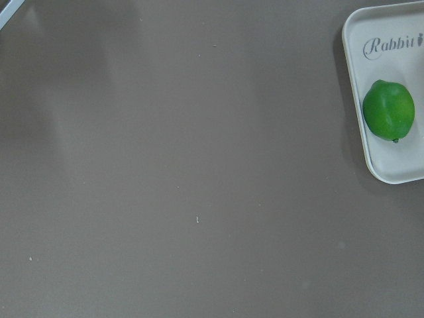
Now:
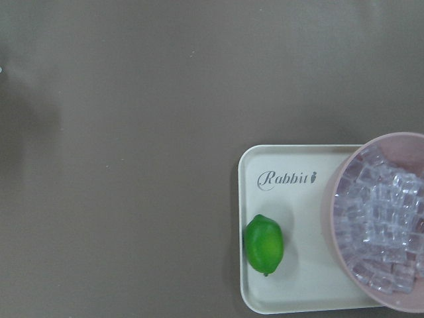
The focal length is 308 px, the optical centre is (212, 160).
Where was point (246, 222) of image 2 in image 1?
[359, 96]
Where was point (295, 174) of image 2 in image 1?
[400, 38]
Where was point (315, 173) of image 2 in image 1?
[421, 34]
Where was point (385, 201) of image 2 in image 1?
out of view
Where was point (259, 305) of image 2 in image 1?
[385, 178]
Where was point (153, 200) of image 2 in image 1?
[257, 86]
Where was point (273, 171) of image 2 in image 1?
[377, 38]
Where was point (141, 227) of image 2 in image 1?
[250, 116]
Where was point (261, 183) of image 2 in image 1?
[367, 53]
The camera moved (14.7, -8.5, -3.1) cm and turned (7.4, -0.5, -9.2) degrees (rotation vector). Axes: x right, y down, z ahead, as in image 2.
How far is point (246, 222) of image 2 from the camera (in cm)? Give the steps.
Match in image 1: (359, 96)
Lens distortion: small
Without the rotation = (359, 96) rotated by (-7.4, 0.5, 9.2) degrees = (365, 160)
Disparity in x = 365 - 246 = 119 px
Pixels from centre = 365 - 212 = 153 px
Depth = (focal length · move right - pixels from centre · move ahead) / disparity = (308 · 14.7 - 153 · (-3.1)) / 119 = (4527.6 - (-474.3)) / 119 = 5001.9 / 119 = 42.0 cm
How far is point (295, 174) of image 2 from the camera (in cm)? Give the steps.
Match in image 1: (400, 38)
Lens distortion: small
Without the rotation = (400, 38) rotated by (-7.4, 0.5, 9.2) degrees = (411, 112)
Disparity in x = 411 - 295 = 116 px
Pixels from centre = 411 - 212 = 199 px
Depth = (focal length · move right - pixels from centre · move ahead) / disparity = (308 · 14.7 - 199 · (-3.1)) / 116 = (4527.6 - (-616.9)) / 116 = 5144.5 / 116 = 44.3 cm
